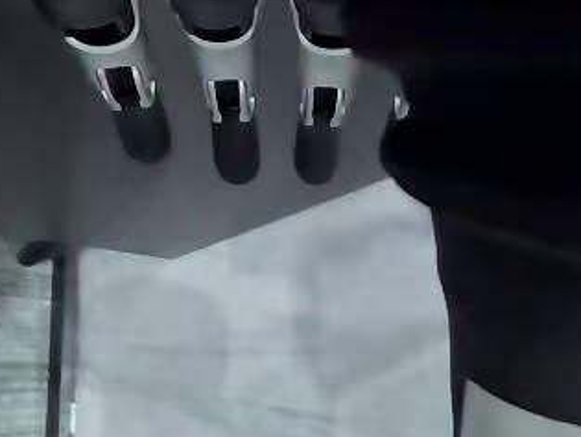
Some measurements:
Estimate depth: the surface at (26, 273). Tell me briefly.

Depth: 762 mm.

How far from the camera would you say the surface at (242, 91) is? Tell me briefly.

Maybe 149 mm.

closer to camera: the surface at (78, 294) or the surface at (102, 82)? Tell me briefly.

The nearer one is the surface at (102, 82).

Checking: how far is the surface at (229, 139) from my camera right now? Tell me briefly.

182 mm or so.

